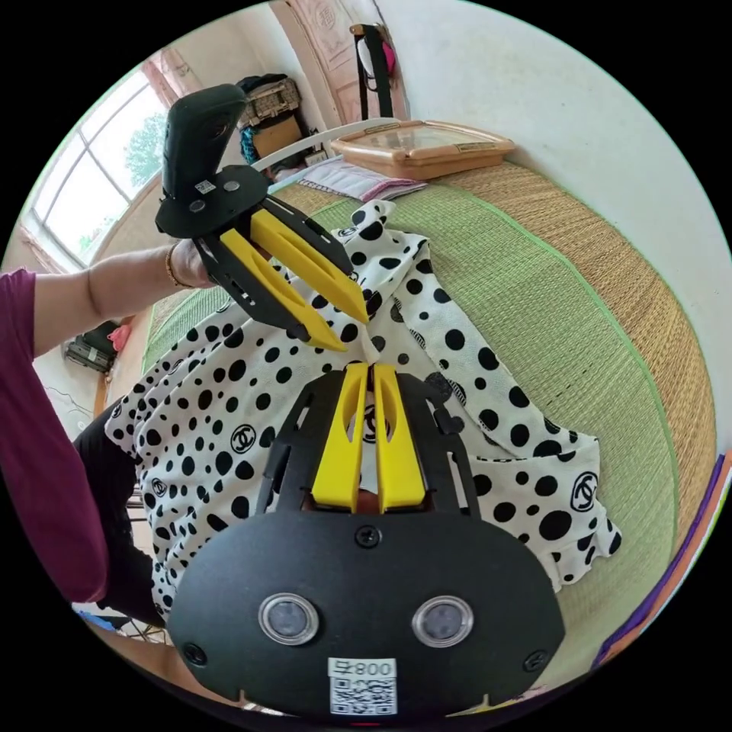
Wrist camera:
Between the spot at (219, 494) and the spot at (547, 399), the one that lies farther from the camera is the spot at (219, 494).
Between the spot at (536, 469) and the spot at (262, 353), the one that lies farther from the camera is the spot at (262, 353).
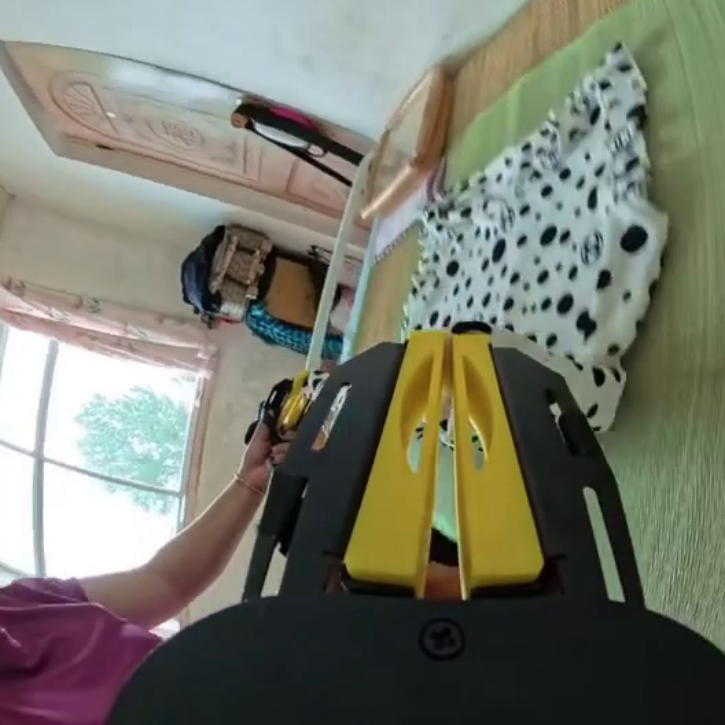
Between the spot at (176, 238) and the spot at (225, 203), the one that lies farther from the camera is the spot at (176, 238).
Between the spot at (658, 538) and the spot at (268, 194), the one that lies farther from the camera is the spot at (268, 194).
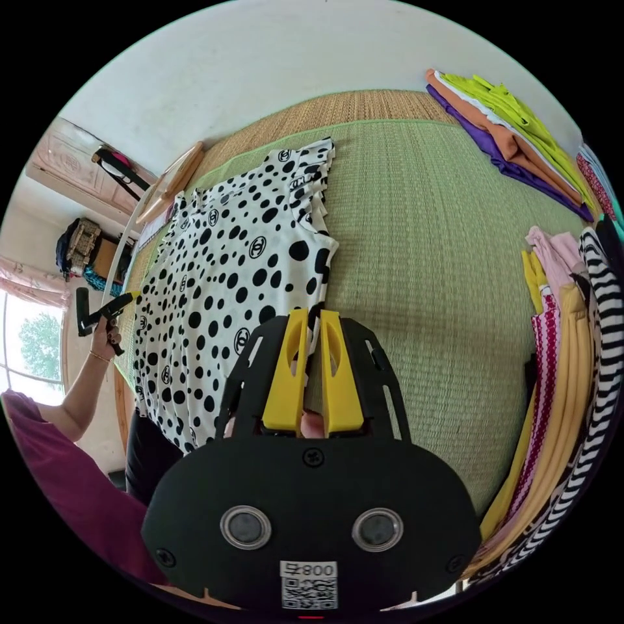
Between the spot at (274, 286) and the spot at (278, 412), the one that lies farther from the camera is the spot at (274, 286).
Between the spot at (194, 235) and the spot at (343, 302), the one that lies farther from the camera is the spot at (194, 235).
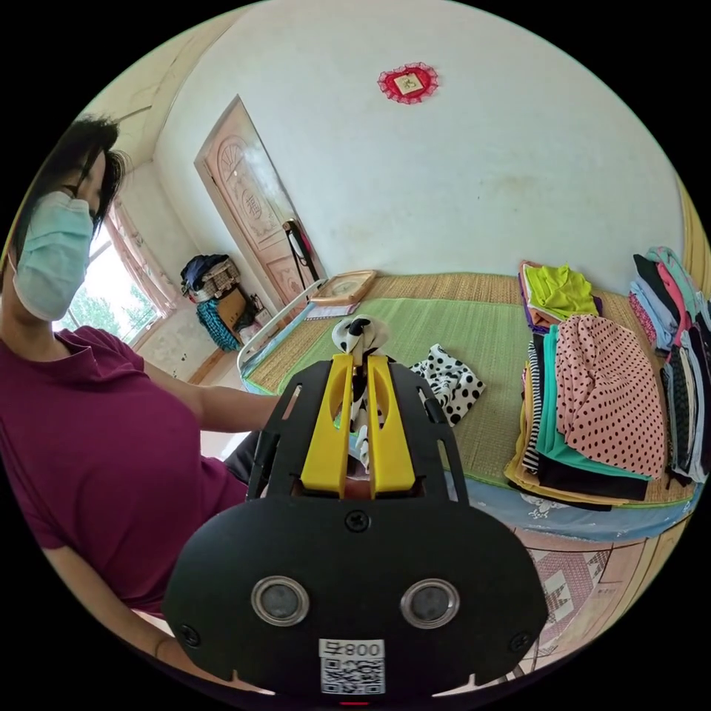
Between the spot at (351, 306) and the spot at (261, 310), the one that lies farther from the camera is the spot at (261, 310).
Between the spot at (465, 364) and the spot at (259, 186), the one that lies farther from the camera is the spot at (259, 186).
